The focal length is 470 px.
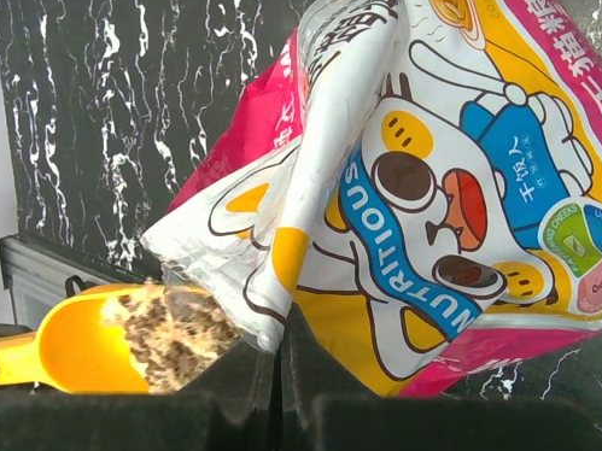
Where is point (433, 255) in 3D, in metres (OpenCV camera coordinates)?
(0.048, 0.011, 0.173)

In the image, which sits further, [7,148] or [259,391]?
[7,148]

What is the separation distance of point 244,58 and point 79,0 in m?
0.248

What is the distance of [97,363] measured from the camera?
232 mm

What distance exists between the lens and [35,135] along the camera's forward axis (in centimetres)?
66.5

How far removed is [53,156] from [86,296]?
20.44 inches

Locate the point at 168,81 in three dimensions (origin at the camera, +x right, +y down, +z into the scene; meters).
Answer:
(-0.146, -0.158, 0.523)

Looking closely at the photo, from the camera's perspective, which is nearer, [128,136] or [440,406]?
[440,406]

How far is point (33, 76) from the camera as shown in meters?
0.636

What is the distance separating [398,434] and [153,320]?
18.9 centimetres

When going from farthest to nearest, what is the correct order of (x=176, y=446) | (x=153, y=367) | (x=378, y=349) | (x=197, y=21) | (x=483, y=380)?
(x=197, y=21) → (x=483, y=380) → (x=153, y=367) → (x=378, y=349) → (x=176, y=446)

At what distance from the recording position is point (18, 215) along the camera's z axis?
0.741 metres

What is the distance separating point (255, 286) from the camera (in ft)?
0.371

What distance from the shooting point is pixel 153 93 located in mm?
537

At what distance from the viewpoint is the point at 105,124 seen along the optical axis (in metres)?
0.589

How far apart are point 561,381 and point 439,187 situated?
0.313m

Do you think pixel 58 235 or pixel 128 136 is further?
pixel 58 235

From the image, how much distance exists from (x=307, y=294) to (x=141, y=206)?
49.0 centimetres

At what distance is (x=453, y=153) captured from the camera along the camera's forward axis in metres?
0.178

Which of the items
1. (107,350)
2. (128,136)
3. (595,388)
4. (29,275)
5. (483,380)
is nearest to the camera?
(107,350)

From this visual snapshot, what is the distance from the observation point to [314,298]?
0.151 metres

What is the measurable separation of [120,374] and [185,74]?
0.366 meters

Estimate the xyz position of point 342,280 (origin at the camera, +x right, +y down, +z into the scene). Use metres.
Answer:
(0.014, 0.018, 0.157)
